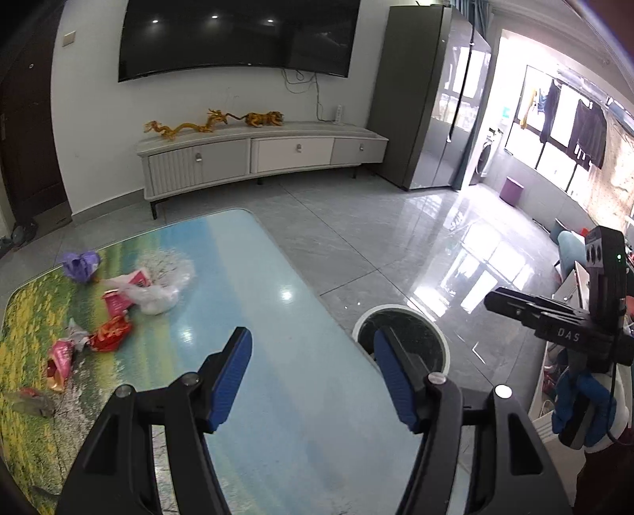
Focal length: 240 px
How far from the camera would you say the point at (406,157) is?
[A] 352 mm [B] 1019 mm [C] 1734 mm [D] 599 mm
[C] 1734 mm
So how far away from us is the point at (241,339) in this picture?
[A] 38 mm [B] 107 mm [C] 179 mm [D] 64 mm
[B] 107 mm
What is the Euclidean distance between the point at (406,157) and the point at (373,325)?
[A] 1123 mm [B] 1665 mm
[B] 1665 mm
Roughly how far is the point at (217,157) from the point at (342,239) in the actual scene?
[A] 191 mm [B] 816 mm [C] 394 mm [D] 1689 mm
[B] 816 mm
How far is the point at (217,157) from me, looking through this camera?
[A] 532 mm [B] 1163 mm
[B] 1163 mm
